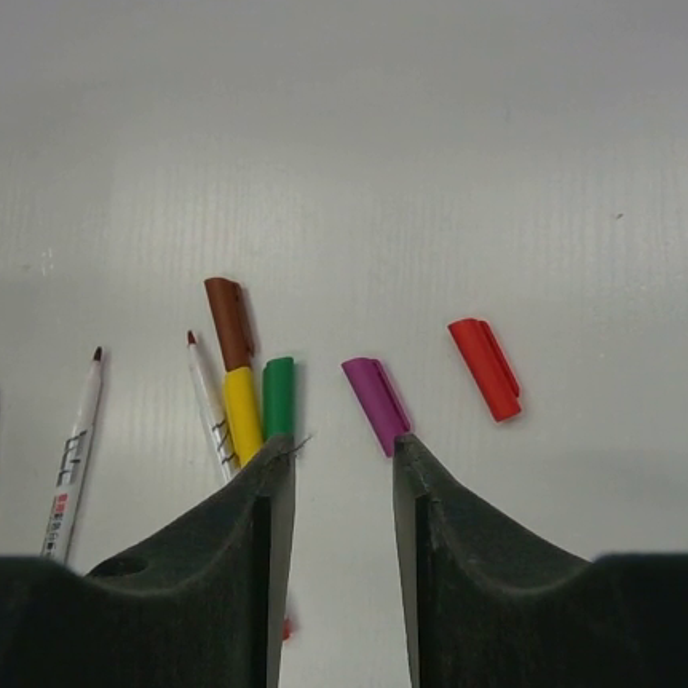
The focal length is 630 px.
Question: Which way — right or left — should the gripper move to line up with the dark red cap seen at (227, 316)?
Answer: left

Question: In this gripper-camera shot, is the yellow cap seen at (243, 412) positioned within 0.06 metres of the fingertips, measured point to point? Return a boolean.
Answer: false

